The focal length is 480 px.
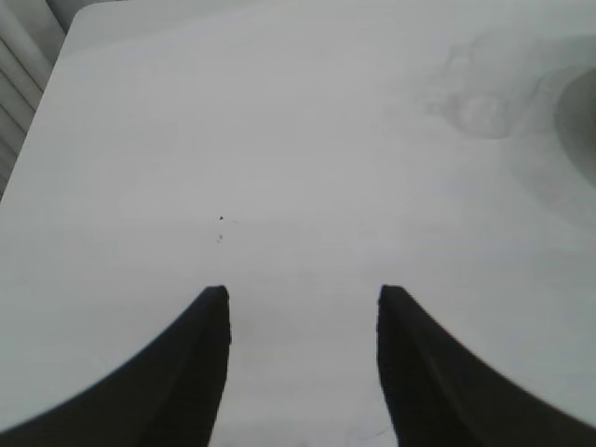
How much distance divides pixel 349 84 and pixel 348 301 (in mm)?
241

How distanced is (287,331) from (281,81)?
27.1cm

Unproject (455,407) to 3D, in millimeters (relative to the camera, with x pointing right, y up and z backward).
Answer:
(22, -28, -70)

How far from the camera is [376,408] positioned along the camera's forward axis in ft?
1.050

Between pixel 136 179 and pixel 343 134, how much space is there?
0.639 ft

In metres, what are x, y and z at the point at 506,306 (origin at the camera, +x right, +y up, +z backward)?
(0.149, -0.071, -0.357)

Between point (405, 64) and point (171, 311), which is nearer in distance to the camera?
point (171, 311)

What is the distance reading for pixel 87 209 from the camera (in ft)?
1.371

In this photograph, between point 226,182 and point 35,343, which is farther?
point 226,182

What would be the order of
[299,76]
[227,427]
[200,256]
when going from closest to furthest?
[227,427] → [200,256] → [299,76]

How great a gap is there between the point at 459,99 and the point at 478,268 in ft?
0.621

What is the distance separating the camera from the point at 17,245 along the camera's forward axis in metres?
0.399

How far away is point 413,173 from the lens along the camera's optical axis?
429 millimetres

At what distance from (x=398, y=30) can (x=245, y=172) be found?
25.8cm

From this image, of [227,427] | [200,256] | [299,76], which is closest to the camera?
[227,427]

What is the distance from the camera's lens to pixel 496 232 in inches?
15.48

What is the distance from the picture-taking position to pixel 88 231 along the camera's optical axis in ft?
1.329

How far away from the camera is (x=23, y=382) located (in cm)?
33.6

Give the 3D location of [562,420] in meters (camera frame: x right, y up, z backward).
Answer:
(0.036, -0.029, -0.067)

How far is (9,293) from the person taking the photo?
374 mm

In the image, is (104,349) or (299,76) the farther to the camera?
(299,76)

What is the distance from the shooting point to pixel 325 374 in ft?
1.092

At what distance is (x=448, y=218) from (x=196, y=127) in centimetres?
25.2
